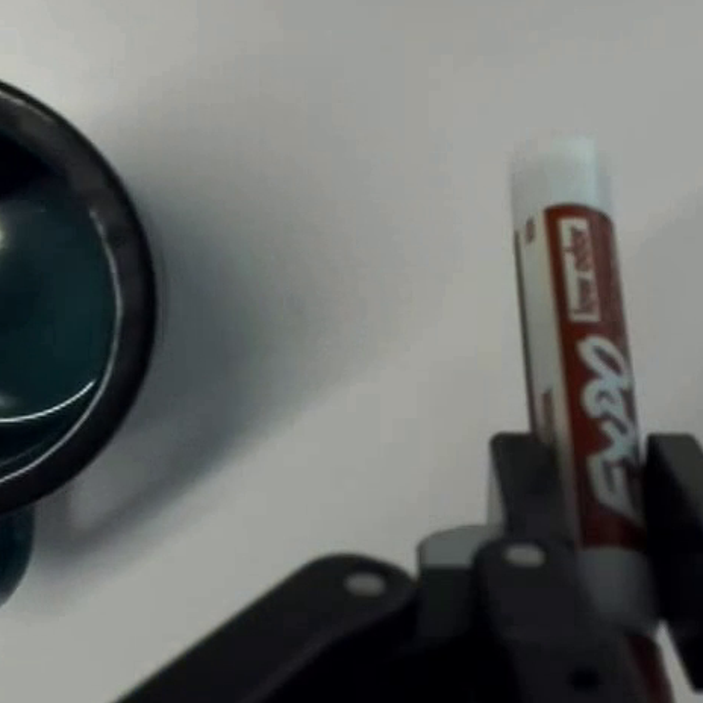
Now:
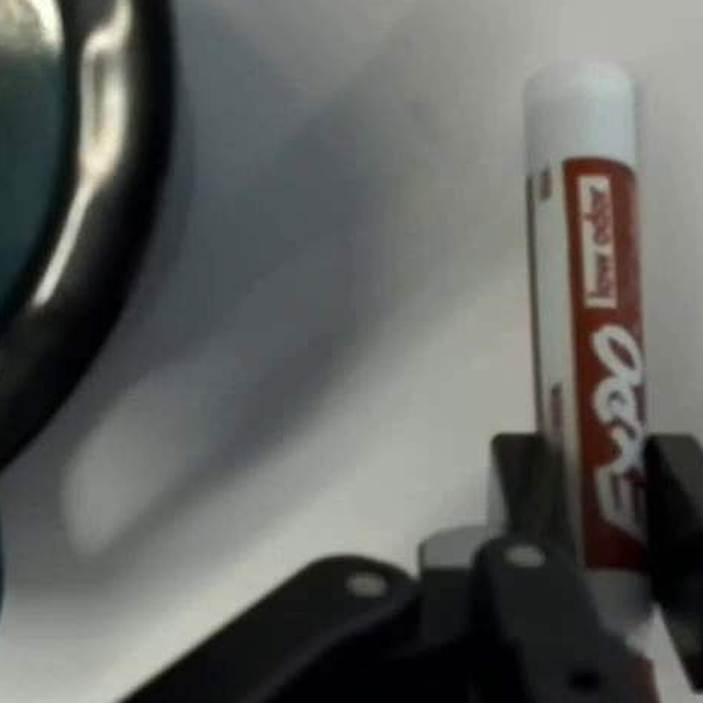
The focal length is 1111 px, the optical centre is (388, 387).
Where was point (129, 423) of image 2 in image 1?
[116, 458]
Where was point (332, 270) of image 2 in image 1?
[239, 386]
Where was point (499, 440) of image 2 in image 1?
on the gripper
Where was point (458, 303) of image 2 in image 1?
[308, 412]
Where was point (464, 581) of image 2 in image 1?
on the gripper
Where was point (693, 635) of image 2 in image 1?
on the gripper
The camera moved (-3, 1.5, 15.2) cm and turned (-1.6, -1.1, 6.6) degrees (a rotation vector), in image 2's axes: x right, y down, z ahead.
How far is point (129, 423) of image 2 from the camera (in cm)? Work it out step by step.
In image 1: (116, 458)
Lens distortion: small
Corrected for the turn = (116, 458) rotated by (1.6, 1.1, -6.6) degrees = (147, 456)
Disparity in y = 456 - 423 = 33 px
Pixels from centre = 456 - 387 = 69 px
Depth = (focal length × move down - pixels from centre × move ahead) / disparity = (1111 × 1.5 - 69 × 15.2) / 33 = (1666.5 - 1048.8) / 33 = 617.7 / 33 = 18.7 cm
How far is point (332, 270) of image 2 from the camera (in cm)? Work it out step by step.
In image 1: (239, 386)
Lens distortion: small
Corrected for the turn = (239, 386) rotated by (1.6, 1.1, -6.6) degrees = (260, 371)
Disparity in y = 371 - 270 = 101 px
Pixels from centre = 371 - 387 = -16 px
Depth = (focal length × move down - pixels from centre × move ahead) / disparity = (1111 × 1.5 - (-16) × 15.2) / 101 = (1666.5 - (-243.2)) / 101 = 1909.7 / 101 = 18.9 cm
